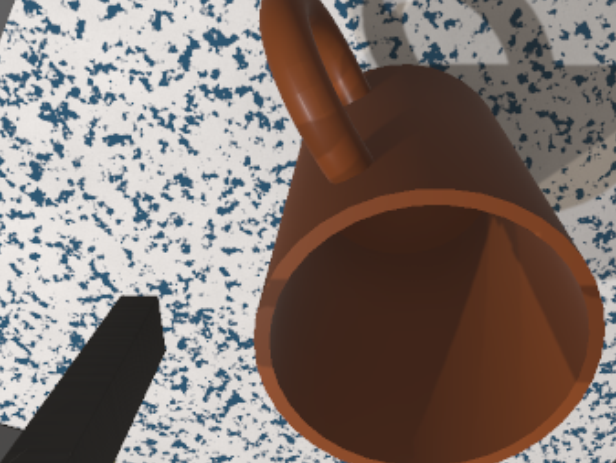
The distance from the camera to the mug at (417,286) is 198 mm.
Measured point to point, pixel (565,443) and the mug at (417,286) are 115 mm apart.
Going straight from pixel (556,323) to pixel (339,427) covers 53 mm.
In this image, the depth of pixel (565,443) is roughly 257 mm.
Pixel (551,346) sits 138 mm from the camera.
